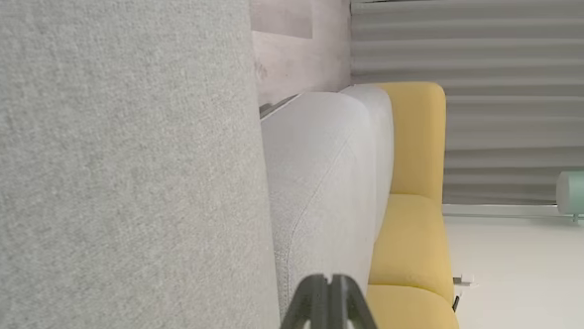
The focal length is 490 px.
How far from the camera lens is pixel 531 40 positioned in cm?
336.0

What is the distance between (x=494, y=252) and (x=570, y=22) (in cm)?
170.5

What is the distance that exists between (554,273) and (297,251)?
2277 mm

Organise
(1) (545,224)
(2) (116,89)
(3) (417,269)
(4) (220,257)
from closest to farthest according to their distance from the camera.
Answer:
(2) (116,89), (4) (220,257), (3) (417,269), (1) (545,224)

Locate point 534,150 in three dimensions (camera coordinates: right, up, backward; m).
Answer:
(1.773, 0.111, -3.484)

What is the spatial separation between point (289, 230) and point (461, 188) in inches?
129.43

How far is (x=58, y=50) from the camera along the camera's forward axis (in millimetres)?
164

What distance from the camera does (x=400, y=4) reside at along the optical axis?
352.0 centimetres

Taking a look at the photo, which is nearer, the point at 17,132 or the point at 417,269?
the point at 17,132

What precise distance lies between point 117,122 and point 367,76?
3.567 meters

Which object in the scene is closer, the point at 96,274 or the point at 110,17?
the point at 96,274

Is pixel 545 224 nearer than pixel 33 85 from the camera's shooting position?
No

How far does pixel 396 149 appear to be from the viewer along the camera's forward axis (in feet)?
9.296

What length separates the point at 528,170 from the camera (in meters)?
3.519

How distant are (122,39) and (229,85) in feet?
0.378

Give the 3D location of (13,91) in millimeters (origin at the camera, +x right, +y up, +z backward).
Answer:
(-78, 20, -145)

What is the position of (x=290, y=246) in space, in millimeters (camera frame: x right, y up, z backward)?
(-3, -107, -630)

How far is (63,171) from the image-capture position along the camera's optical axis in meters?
0.161

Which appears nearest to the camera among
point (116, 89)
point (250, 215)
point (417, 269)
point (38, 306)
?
point (38, 306)

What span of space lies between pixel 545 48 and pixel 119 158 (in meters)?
3.718

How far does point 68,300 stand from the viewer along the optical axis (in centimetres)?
15.7

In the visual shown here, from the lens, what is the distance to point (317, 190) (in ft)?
2.584

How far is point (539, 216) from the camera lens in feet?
10.894
